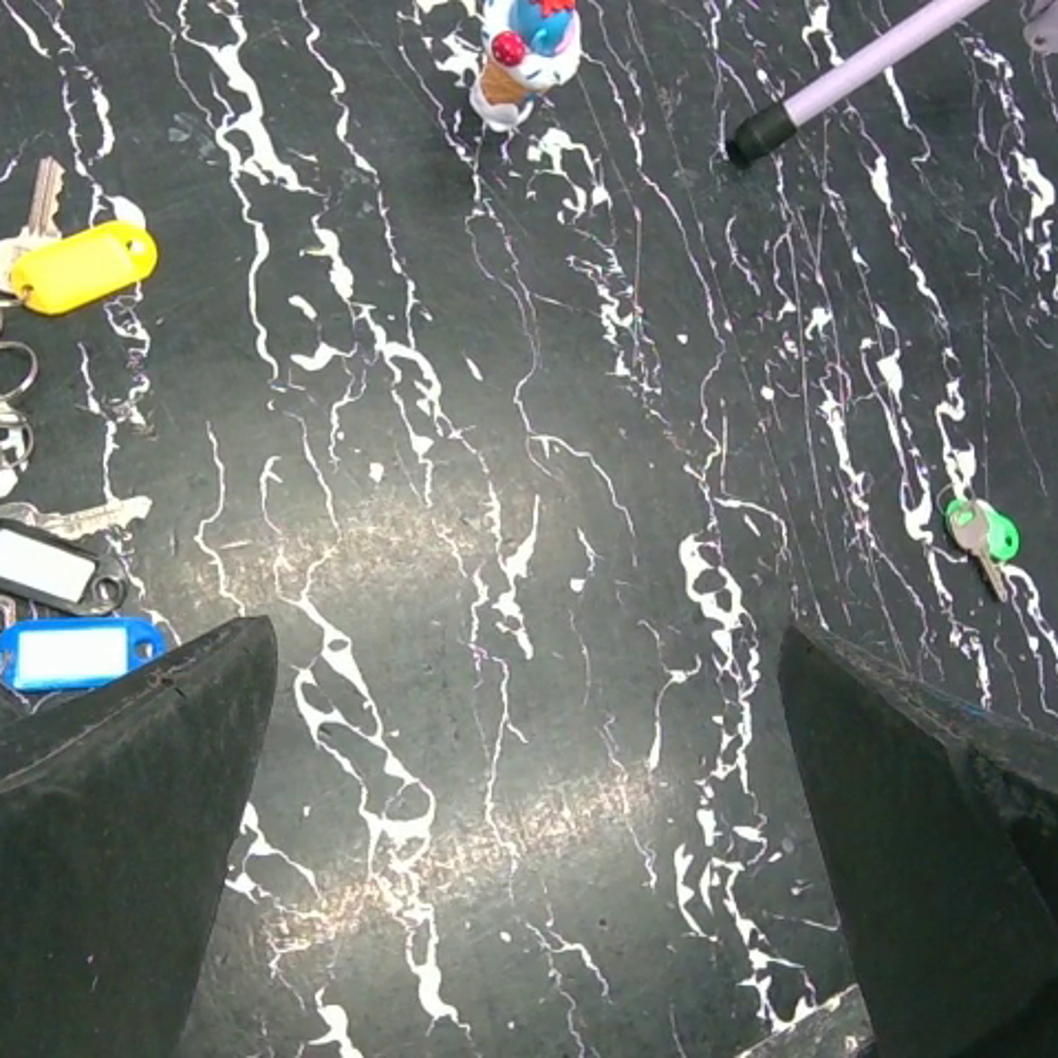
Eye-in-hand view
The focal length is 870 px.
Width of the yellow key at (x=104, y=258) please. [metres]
My estimate is 0.022 m.
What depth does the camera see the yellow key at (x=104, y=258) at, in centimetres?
Roughly 29.6 cm.
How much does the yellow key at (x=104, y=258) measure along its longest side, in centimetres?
Roughly 4.7 cm at its longest.
